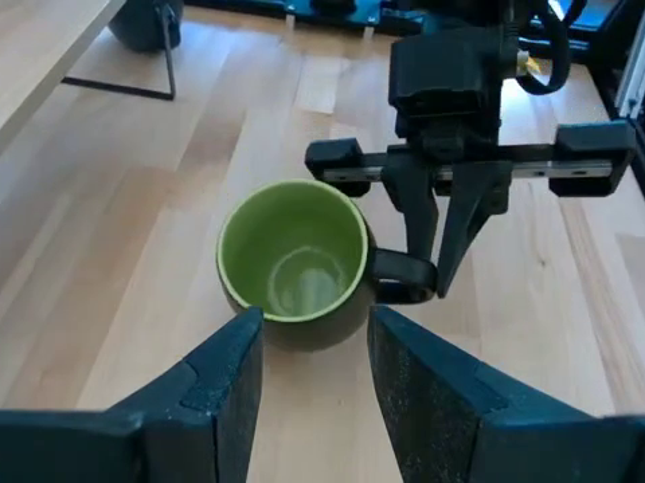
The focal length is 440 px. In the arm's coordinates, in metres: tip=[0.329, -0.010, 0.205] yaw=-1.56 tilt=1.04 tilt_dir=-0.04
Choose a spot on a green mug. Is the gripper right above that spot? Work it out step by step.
Green mug: at (304, 269)
Where the gripper would land: below the picture
Offset right in the picture ≈ 0.019 m
Offset up in the picture ≈ 0.111 m
Picture right, in the arm's axes = (cos(yaw), sin(yaw)) = (cos(-1.56), sin(-1.56)) = (0.011, -1.000)
Picture up, in the arm's axes = (-sin(yaw), cos(yaw)) = (1.000, 0.011)
Move = offset right × picture right + offset up × picture up = 0.019 × (0.011, -1.000) + 0.111 × (1.000, 0.011) = (0.111, -0.018) m
New position = tip + move = (0.329, -0.010) + (0.111, -0.018) = (0.440, -0.028) m
Distance to move = √(0.111² + (-0.018)²) = 0.112 m
Lined up (within 0.02 m)? 0.112 ≥ 0.02, so no
